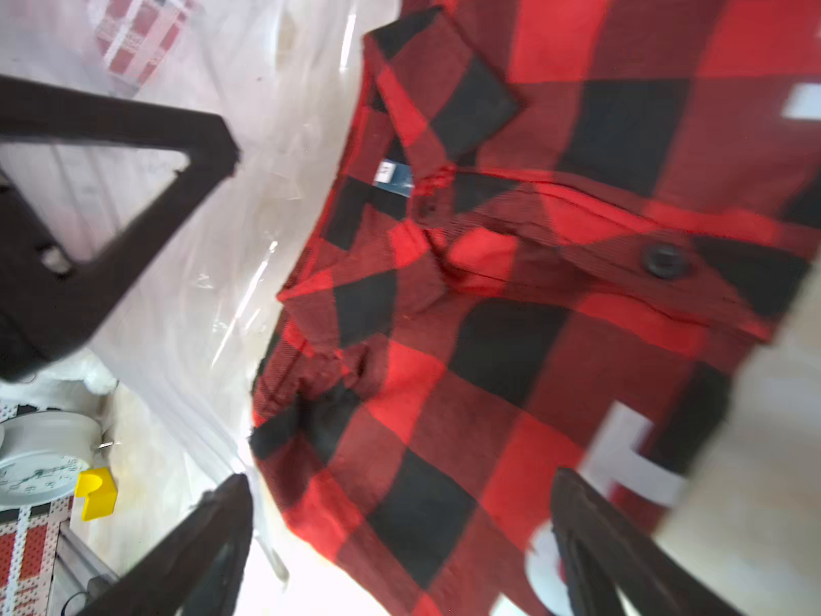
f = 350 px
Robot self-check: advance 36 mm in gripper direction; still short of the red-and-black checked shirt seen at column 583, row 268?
Yes
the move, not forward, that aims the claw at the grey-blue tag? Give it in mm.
To line the gripper up with the grey-blue tag, it should move 1 mm to the left and 60 mm up.
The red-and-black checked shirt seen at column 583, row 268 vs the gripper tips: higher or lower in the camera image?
The red-and-black checked shirt seen at column 583, row 268 is higher in the camera image.
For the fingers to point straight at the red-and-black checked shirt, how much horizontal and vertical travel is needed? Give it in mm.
The alignment correction needed for the red-and-black checked shirt in the gripper's frame is 73 mm to the right and 39 mm up.
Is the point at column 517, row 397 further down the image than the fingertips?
No.
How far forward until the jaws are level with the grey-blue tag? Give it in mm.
In the gripper's forward direction, the gap from the tips to the grey-blue tag measures 142 mm.
